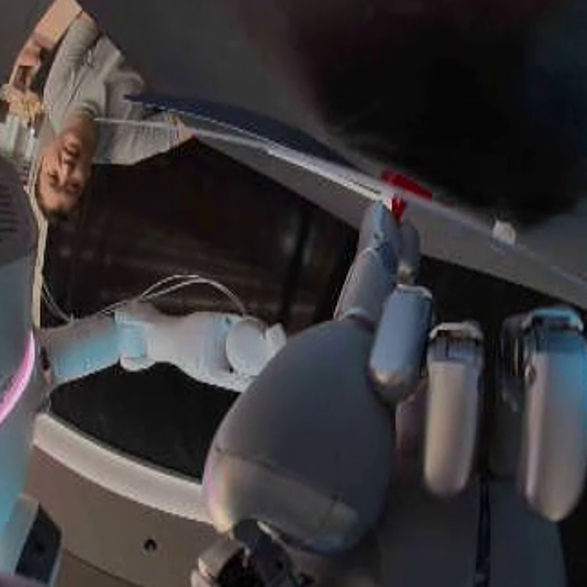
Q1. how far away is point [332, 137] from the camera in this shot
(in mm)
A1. around 221 millimetres

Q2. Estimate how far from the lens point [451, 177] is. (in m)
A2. around 0.17 metres

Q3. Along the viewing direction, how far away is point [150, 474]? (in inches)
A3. around 58 inches

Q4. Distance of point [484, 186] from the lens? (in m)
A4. around 0.15 metres

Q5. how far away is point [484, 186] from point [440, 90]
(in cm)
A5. around 9 centimetres

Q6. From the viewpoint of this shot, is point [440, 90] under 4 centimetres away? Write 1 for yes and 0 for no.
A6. 0

